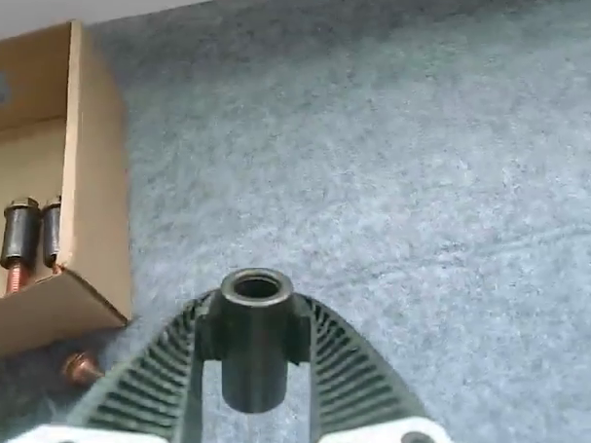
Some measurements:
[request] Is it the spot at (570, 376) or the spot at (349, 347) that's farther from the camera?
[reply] spot at (570, 376)
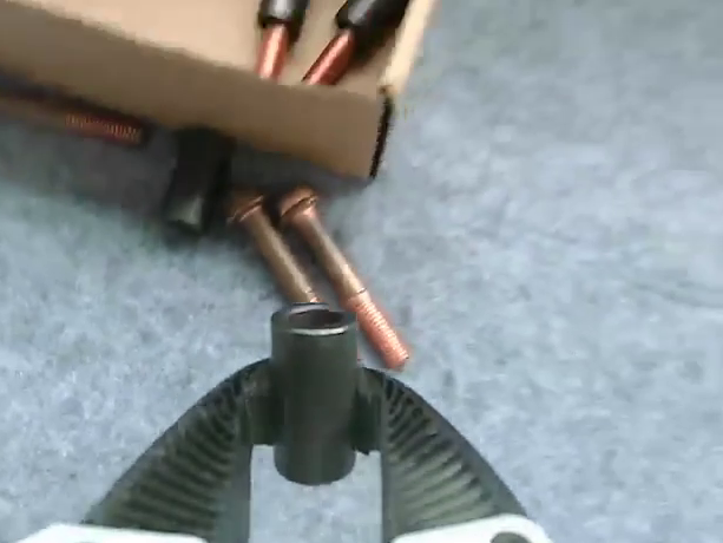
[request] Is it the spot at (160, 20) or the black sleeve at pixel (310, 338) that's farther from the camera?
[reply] spot at (160, 20)
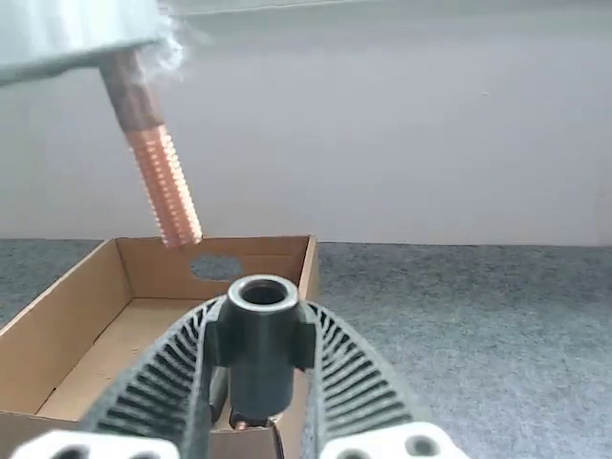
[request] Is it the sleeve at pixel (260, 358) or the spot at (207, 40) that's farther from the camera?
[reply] spot at (207, 40)
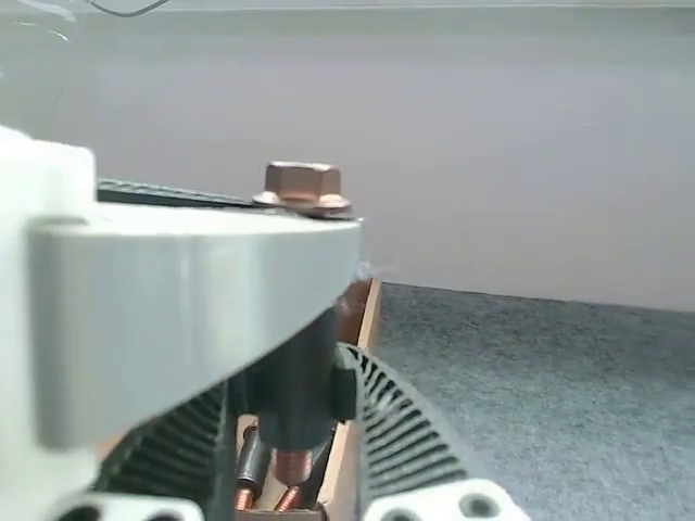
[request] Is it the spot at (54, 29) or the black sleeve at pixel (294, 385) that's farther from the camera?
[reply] spot at (54, 29)
